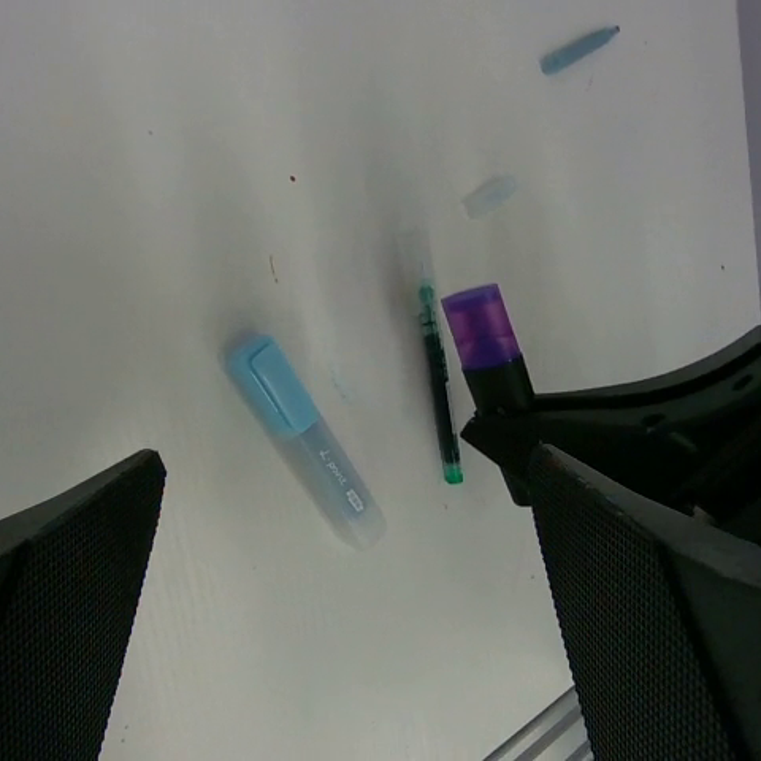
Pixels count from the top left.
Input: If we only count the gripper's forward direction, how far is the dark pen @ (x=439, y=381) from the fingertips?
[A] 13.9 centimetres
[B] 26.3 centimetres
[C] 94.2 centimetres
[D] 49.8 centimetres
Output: A
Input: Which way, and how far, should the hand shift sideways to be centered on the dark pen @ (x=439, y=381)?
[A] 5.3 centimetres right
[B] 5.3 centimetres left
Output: A
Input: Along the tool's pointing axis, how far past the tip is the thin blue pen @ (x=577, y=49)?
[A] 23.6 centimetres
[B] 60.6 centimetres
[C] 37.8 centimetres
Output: C
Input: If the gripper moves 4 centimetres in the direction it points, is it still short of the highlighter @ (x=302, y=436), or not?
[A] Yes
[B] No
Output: A
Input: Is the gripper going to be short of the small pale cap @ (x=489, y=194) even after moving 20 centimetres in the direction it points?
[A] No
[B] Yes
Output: B
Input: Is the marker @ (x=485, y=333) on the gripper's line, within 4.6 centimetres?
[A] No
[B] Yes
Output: A
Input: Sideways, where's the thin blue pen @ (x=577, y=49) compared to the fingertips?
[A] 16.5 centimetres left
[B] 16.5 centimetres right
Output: B
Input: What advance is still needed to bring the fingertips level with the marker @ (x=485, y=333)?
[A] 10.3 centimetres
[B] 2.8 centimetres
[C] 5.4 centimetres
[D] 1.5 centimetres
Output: A
